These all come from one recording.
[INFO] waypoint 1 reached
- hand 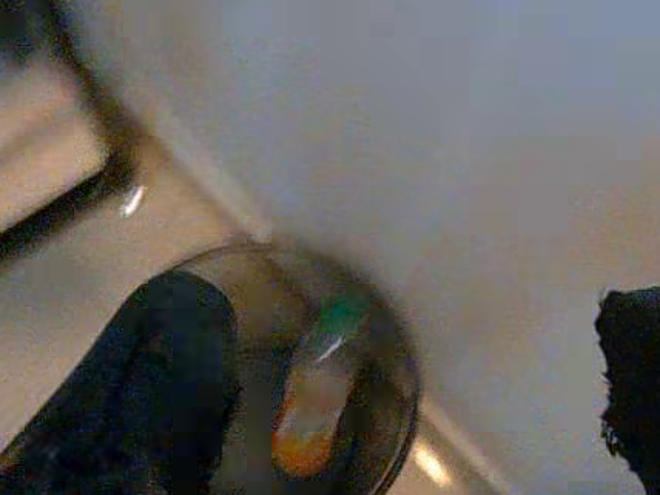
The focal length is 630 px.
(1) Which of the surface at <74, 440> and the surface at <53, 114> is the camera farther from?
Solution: The surface at <53, 114>
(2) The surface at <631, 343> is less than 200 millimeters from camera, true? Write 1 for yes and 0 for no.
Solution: 1
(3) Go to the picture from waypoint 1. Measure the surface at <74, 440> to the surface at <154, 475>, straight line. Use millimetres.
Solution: About 9 millimeters
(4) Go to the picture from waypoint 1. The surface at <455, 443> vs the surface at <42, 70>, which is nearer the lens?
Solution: The surface at <455, 443>
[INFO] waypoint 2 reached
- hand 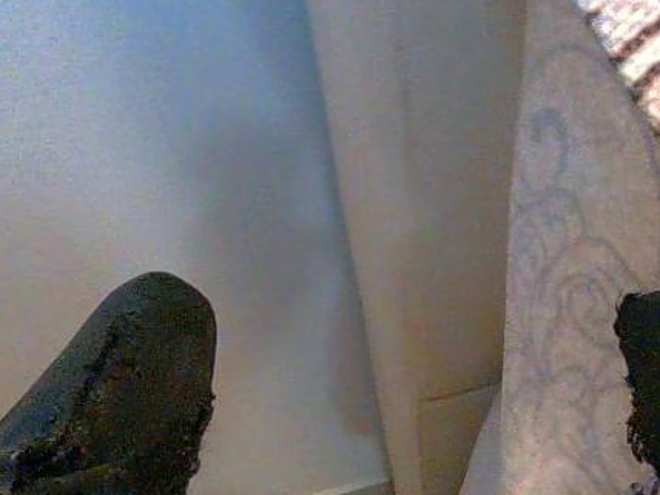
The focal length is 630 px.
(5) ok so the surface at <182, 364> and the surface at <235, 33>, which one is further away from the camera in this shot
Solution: The surface at <235, 33>
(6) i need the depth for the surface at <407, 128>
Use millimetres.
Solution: About 233 millimeters
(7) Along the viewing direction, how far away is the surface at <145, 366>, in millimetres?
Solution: About 78 millimeters
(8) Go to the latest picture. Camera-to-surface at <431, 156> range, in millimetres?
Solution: About 240 millimeters
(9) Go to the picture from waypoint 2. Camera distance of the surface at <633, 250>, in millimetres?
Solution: About 120 millimeters
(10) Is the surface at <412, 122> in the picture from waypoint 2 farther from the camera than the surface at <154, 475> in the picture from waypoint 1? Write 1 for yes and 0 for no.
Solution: 1
